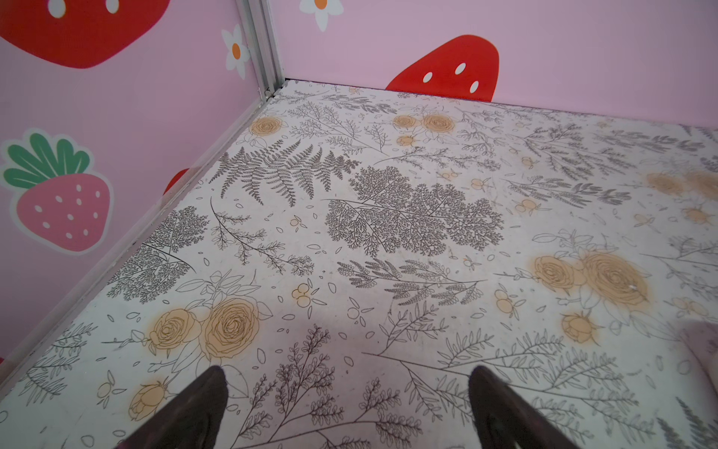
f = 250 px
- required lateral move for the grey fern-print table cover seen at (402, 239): Right.
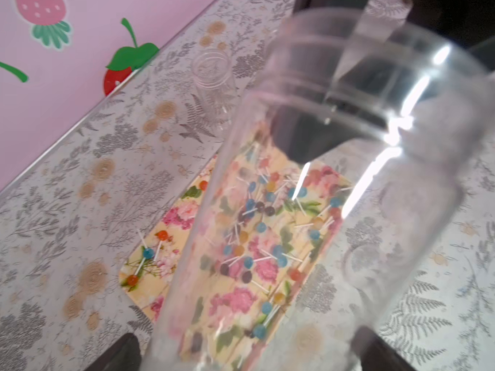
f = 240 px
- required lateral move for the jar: Right.
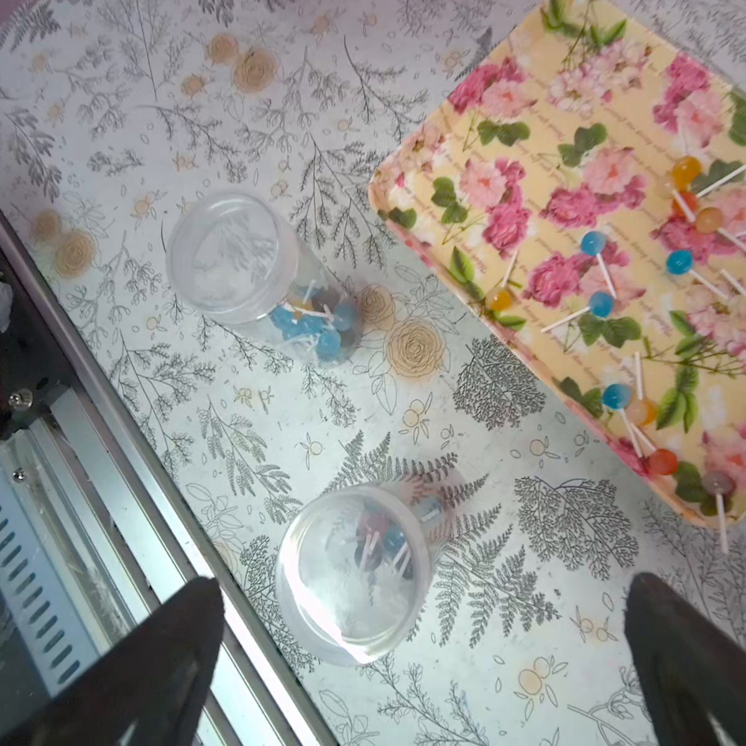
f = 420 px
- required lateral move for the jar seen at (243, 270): Left.
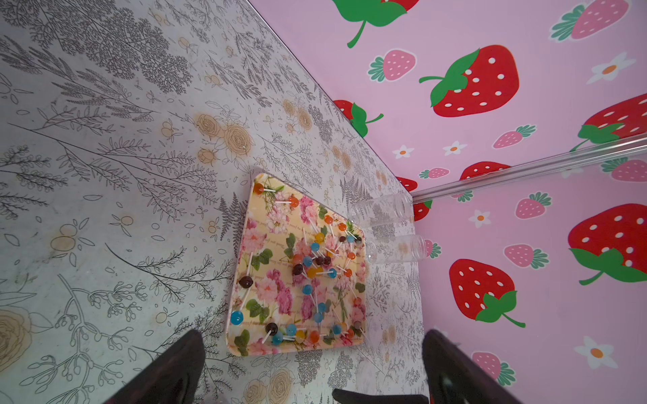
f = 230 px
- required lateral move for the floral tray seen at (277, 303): Left.
